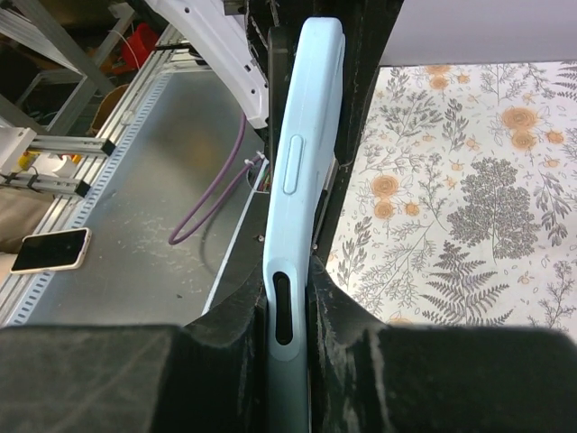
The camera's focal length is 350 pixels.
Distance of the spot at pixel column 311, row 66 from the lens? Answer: The spot at pixel column 311, row 66 sits about 11.5 cm away.
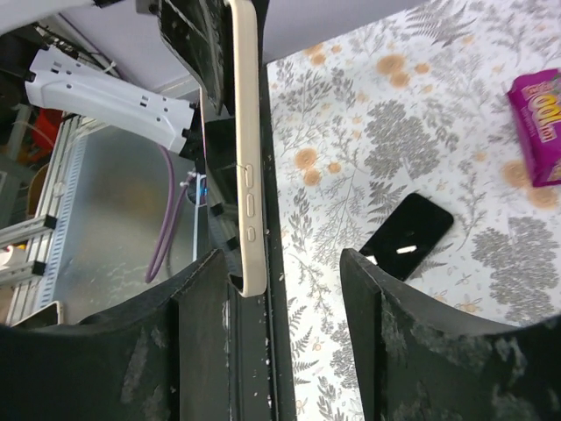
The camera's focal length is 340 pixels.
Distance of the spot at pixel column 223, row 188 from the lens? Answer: The spot at pixel column 223, row 188 sits about 18.8 cm away.
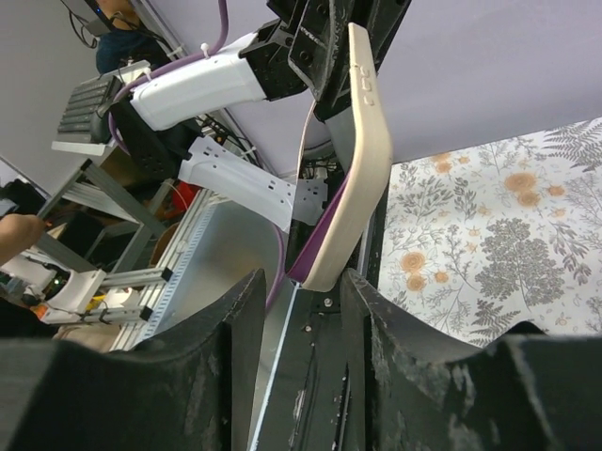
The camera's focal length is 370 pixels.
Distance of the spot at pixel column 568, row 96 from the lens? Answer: The spot at pixel column 568, row 96 sits about 65.2 cm away.
